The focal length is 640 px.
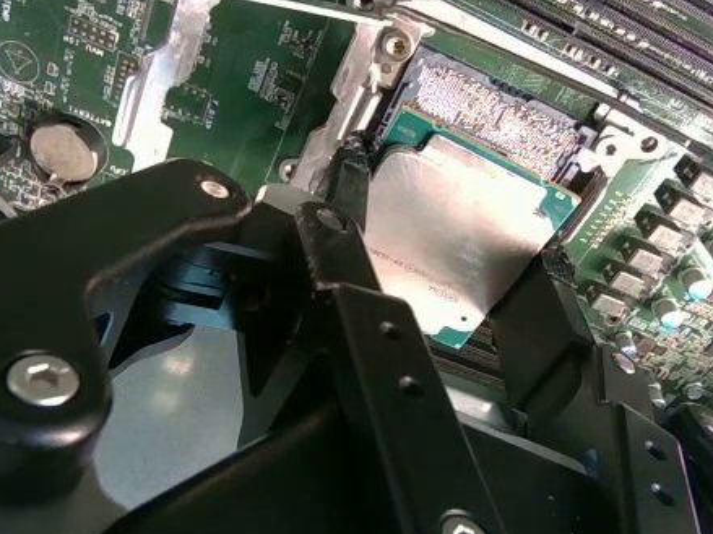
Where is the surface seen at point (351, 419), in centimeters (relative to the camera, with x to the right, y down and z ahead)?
(-0.1, 1.8, 7.8)

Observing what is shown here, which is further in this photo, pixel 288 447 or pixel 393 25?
pixel 393 25

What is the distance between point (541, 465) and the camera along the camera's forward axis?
88mm

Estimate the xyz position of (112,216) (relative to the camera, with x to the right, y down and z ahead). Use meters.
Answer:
(-0.034, -0.007, 0.091)

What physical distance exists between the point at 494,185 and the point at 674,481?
0.074 m

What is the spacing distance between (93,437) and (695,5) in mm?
175

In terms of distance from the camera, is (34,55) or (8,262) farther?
(34,55)

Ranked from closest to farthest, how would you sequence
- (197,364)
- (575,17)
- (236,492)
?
1. (236,492)
2. (575,17)
3. (197,364)

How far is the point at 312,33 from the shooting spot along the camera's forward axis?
17.9cm

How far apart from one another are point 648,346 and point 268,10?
0.577 ft

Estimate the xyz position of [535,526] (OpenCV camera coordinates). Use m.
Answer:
(0.022, 0.032, 0.078)

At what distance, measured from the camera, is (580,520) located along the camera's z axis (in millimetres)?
83

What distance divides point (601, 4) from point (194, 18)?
0.344 ft

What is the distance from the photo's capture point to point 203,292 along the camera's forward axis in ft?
0.358

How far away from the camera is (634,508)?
0.079 m

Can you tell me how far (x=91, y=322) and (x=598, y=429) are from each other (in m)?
0.074

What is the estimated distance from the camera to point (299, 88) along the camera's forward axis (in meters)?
0.189

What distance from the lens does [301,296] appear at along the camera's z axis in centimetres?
10.2

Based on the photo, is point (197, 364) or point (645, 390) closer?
point (645, 390)

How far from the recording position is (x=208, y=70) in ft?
0.618

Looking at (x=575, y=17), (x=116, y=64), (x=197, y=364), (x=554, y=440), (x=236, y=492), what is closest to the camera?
(x=236, y=492)

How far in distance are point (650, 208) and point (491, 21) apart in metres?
0.081

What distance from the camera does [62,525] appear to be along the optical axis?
6.3 centimetres
